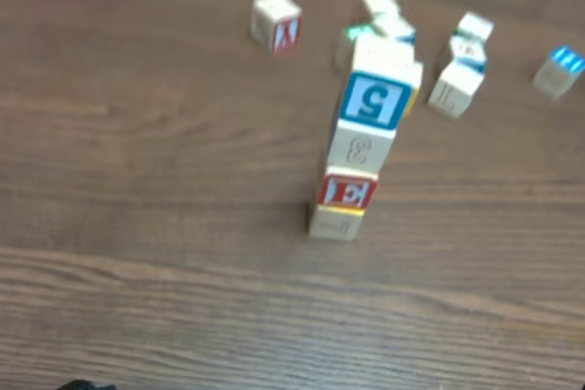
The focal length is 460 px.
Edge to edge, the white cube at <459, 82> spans 3.1cm.
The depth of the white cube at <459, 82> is 37.2cm.
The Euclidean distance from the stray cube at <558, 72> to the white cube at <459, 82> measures 12.6cm.
